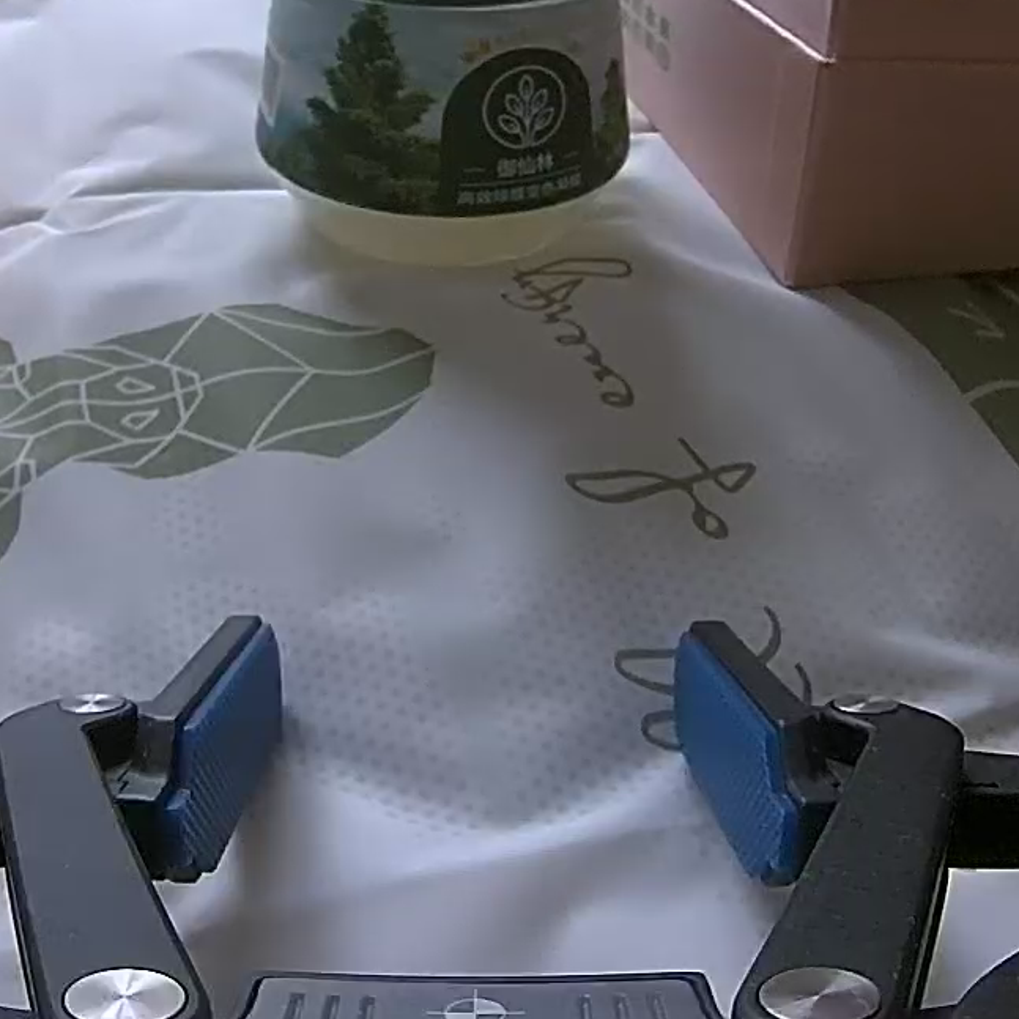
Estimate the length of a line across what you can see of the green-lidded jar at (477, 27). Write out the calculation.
Actual span: about 7.5 cm
Edge pixels: (266, 27), (621, 27)
Apparent span = 621 - 266 = 355 px
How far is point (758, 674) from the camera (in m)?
0.124
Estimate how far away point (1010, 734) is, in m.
0.151
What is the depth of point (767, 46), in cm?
23.3
